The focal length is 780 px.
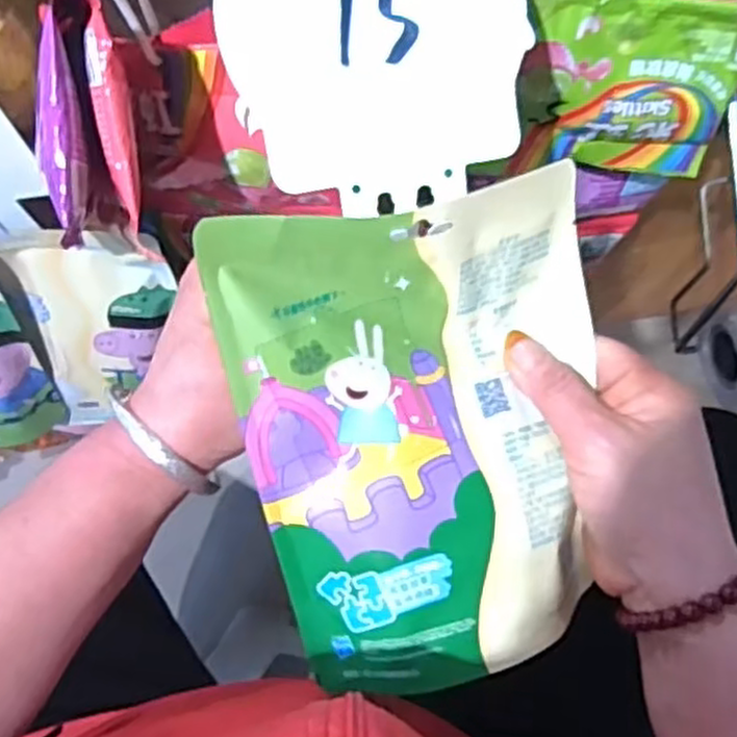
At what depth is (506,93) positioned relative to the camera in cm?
30.7

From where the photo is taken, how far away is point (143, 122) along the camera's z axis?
394 mm

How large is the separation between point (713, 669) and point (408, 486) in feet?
0.432

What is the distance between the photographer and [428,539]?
1.034 feet

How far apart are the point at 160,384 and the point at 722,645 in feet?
0.780

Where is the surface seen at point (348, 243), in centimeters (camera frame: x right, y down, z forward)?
(-0.8, -4.8, 30.3)

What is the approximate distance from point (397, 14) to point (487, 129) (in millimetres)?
55

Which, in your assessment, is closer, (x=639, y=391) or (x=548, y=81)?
(x=639, y=391)

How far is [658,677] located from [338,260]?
0.210 metres

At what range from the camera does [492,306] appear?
34.3 cm

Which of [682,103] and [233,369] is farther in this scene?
[682,103]

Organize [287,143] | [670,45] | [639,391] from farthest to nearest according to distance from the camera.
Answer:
[670,45] > [639,391] > [287,143]

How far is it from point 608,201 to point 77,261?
344mm

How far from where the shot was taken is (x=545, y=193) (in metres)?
0.332

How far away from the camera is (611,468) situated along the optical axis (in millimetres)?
302

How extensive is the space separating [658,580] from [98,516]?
0.718ft

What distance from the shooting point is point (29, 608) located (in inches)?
11.88

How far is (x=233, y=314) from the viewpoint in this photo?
11.80 inches

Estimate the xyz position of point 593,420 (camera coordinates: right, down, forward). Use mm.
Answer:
(91, 21, 314)

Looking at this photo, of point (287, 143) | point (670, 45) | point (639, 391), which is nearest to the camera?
point (287, 143)

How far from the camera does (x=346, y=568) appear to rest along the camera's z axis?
316 millimetres

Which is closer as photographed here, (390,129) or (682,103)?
(390,129)

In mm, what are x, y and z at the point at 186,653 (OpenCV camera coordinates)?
(-141, 222, 607)
